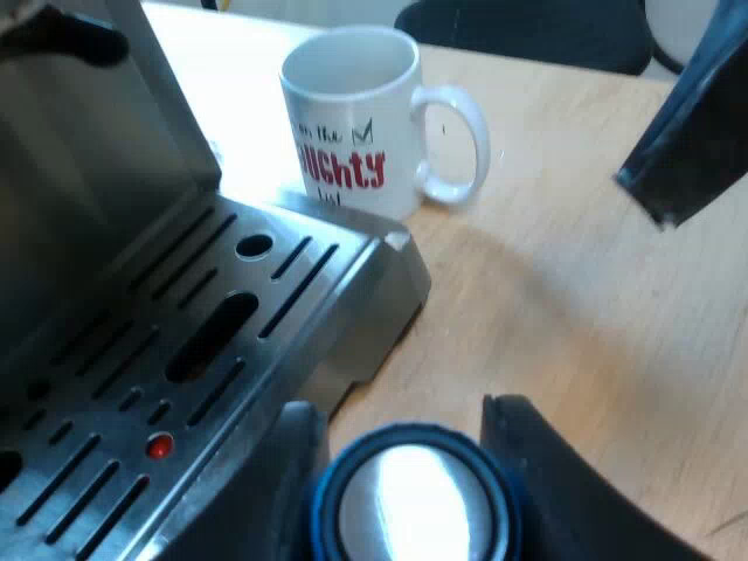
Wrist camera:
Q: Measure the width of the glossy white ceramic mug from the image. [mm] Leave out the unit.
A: 105
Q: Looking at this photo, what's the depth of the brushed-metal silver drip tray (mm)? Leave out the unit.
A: 338
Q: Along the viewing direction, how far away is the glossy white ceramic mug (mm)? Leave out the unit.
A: 382
